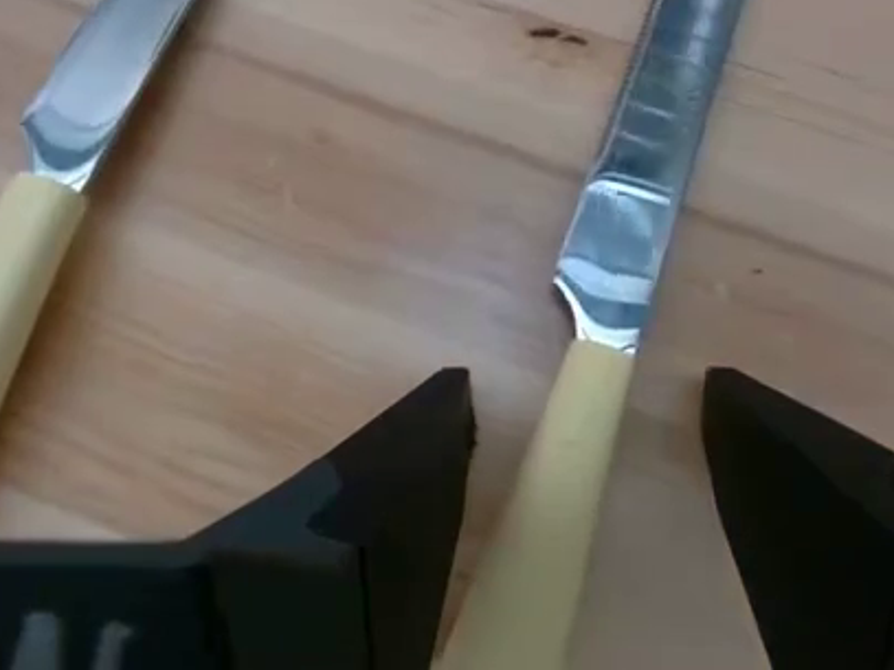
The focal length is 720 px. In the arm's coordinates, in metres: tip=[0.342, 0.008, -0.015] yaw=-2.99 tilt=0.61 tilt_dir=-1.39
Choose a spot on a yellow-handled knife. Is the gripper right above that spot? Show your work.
Yellow-handled knife: at (627, 240)
Spot straight below the gripper: (589, 399)
Error right in the image ≈ 0.006 m
Error up in the image ≈ 0.024 m
Image right, in the arm's axes = (cos(yaw), sin(yaw)) = (cos(-2.99), sin(-2.99)) = (-0.989, -0.151)
Image up, in the arm's axes = (-sin(yaw), cos(yaw)) = (0.151, -0.989)
Move = error right × image right + error up × image up = 0.006 × (-0.989, -0.151) + 0.024 × (0.151, -0.989) = (-0.002, -0.025) m
Target = tip + move = (0.342, 0.008) + (-0.002, -0.025) = (0.340, -0.017) m
Distance to move = √((-0.002)² + (-0.025)²) = 0.025 m
Lined up (within 0.02 m)? 0.025 ≥ 0.02, so no
